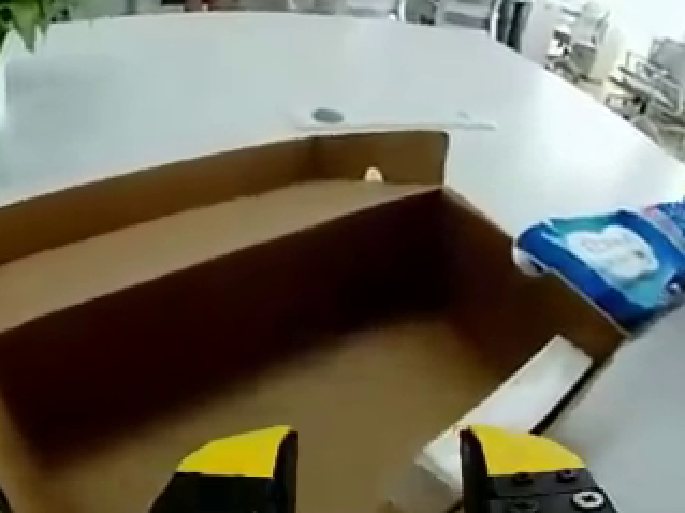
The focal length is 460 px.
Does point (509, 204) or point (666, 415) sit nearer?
point (666, 415)

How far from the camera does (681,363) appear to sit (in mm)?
309

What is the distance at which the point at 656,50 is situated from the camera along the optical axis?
303.2 cm

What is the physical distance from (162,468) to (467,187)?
1.289 feet

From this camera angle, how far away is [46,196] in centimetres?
27.5

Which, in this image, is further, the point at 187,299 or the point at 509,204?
the point at 509,204

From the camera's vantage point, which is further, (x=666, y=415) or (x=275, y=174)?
(x=275, y=174)

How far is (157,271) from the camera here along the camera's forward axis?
206 mm

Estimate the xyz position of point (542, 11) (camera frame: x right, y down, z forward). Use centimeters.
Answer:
(170.1, -212.3, 324.8)

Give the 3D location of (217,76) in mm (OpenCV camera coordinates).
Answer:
(-184, -256, 602)

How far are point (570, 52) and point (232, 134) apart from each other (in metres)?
4.691

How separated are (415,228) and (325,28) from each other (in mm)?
758

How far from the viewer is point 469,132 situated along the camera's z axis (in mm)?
582

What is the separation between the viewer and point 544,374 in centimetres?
21.5

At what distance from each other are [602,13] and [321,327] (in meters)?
5.059

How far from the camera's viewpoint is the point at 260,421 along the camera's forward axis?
0.791 ft

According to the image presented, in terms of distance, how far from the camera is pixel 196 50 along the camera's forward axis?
2.239 ft
